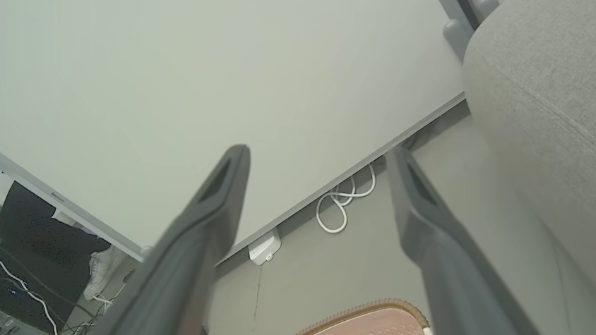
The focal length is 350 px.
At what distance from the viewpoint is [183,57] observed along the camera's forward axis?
0.697 m

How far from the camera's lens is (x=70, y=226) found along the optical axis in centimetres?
171.0

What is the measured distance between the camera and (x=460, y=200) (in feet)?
2.233

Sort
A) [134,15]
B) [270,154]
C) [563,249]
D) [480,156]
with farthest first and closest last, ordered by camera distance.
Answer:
[270,154], [480,156], [134,15], [563,249]

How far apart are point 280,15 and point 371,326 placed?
0.564m

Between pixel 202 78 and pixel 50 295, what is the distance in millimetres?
1481

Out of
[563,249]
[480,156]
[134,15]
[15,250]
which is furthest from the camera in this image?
[15,250]

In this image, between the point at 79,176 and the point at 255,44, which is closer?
the point at 255,44

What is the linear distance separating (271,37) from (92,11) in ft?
1.109

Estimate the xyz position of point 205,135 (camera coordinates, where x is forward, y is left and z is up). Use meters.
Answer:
(0.800, 0.210, 0.075)

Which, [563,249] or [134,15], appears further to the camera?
[134,15]

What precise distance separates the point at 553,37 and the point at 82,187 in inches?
38.48

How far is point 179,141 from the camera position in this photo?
80.9 cm

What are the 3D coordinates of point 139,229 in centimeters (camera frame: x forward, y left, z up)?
(96.1, 42.2, -16.4)

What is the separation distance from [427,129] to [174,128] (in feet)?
2.050

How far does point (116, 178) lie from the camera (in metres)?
0.863

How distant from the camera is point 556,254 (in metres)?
0.500

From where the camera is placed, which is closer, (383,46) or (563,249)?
(563,249)

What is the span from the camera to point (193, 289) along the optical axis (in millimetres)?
72

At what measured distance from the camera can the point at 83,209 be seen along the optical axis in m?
0.924

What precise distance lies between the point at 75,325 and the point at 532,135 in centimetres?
195.7

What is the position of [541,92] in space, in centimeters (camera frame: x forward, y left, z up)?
(27.4, -20.7, 6.4)

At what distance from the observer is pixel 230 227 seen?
0.293 ft
